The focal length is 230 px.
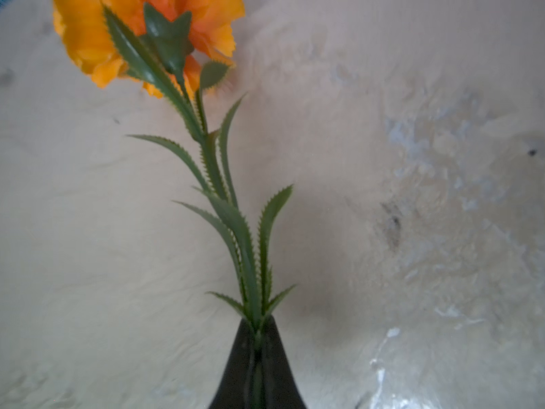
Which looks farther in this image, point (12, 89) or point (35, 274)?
point (12, 89)

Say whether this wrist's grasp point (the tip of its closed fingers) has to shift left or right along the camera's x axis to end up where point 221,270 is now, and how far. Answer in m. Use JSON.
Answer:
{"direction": "left", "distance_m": 0.023}

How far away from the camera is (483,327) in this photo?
0.358 ft

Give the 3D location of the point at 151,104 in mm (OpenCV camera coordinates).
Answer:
(-83, -64, 150)

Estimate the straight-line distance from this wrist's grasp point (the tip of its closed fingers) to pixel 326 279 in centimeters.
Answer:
4.5

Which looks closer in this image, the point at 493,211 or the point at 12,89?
the point at 493,211

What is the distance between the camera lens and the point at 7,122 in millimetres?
175

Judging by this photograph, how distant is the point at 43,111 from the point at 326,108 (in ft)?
0.71

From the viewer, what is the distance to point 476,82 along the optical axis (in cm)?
11.9

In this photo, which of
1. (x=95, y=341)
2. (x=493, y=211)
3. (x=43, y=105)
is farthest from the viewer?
(x=43, y=105)

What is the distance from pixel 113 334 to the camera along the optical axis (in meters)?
0.14

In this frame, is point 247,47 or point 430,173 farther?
point 247,47

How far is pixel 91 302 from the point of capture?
0.474ft

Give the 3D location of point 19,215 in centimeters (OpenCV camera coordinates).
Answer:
(-19.6, 0.8, 16.3)

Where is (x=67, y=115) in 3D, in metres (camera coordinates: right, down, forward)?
(-0.156, -0.063, 0.163)

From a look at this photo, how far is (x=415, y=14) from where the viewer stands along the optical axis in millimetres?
127

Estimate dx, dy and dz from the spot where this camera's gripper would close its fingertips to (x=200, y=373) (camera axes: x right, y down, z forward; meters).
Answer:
(-0.034, 0.039, 0.032)

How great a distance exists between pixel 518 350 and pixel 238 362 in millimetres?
121

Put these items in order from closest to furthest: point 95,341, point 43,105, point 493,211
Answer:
point 493,211, point 95,341, point 43,105

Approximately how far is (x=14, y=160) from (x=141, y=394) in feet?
0.64

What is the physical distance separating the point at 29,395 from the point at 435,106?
0.30m

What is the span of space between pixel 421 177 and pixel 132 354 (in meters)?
0.19

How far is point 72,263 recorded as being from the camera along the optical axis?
15.0cm

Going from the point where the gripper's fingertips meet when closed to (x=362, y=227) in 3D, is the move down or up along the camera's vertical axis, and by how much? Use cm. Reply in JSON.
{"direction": "up", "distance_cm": 3.9}

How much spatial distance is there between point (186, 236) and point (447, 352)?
141mm

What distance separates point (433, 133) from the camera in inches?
4.74

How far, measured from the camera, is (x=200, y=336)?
0.426 feet
